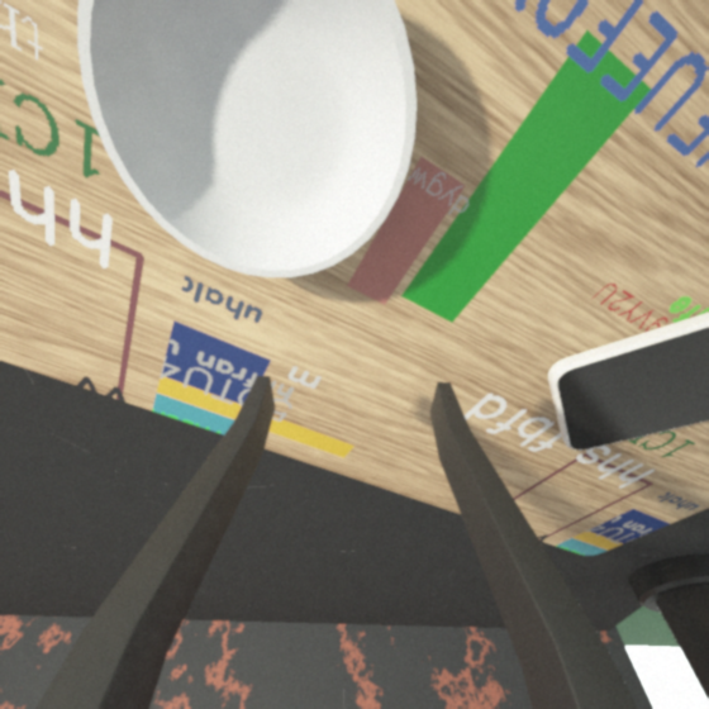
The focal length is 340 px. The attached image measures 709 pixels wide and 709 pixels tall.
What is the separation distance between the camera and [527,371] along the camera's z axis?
0.598 feet

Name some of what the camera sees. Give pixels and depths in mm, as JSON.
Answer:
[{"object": "bowl", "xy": [255, 120], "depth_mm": 115}]

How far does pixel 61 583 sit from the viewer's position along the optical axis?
0.401 metres

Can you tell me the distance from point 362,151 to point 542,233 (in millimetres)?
79

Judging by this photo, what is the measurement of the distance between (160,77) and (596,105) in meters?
0.141

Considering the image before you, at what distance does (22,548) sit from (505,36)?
1.771 ft

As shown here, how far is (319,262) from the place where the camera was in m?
0.126

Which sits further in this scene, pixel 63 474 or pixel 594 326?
pixel 63 474

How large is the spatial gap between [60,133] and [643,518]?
42.1 cm

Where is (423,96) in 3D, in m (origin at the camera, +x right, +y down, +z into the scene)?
(0.023, -0.085, 0.113)

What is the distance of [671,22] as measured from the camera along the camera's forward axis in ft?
0.328

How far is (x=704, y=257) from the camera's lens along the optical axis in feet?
0.466

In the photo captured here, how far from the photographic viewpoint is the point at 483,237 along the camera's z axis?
0.140m

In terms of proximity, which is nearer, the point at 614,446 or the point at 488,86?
the point at 488,86

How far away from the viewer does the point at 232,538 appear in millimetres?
316

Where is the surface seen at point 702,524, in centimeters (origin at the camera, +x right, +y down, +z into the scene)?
(27.9, 13.7, 27.3)

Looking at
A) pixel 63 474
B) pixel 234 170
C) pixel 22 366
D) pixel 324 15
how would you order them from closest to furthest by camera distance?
pixel 324 15
pixel 234 170
pixel 22 366
pixel 63 474

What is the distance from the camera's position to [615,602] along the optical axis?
0.381m
